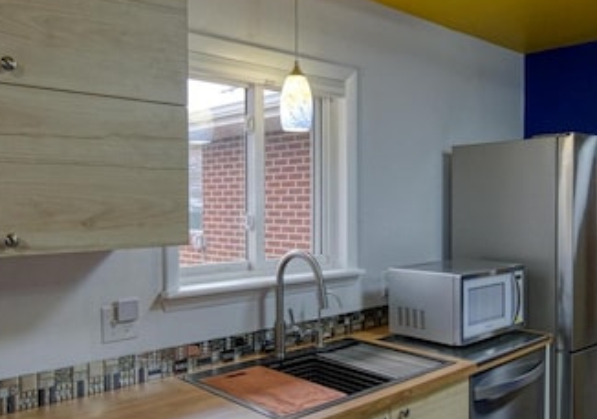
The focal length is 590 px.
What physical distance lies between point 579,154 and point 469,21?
0.93 m

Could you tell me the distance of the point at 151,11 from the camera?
5.41ft

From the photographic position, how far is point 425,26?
303 centimetres

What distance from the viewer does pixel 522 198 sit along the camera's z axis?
106 inches

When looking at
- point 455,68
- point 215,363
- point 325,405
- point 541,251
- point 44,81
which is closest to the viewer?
point 44,81

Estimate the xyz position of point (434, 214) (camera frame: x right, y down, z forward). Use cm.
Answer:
(73, 3, 311)

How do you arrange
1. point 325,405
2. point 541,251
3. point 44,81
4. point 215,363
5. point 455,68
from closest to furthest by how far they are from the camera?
point 44,81 < point 325,405 < point 215,363 < point 541,251 < point 455,68

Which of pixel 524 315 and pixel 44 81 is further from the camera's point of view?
pixel 524 315

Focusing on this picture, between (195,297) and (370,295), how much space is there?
0.97 metres

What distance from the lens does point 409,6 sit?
110 inches

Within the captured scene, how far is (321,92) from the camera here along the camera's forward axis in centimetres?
257

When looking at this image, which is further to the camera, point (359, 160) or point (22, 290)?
point (359, 160)

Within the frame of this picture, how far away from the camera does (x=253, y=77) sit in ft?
7.68

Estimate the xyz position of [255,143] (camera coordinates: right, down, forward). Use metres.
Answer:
(-0.17, -0.26, 2.40)

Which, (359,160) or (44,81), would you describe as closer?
(44,81)

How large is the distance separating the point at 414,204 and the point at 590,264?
871mm

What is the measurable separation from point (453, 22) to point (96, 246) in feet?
7.43

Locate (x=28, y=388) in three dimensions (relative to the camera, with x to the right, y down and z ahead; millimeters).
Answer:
(-787, 527, 1728)

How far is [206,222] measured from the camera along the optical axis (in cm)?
258

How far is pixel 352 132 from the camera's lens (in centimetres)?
266

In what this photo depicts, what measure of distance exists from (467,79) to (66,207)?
8.10ft

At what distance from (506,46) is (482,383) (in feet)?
7.18

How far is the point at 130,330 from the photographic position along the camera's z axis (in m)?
1.94
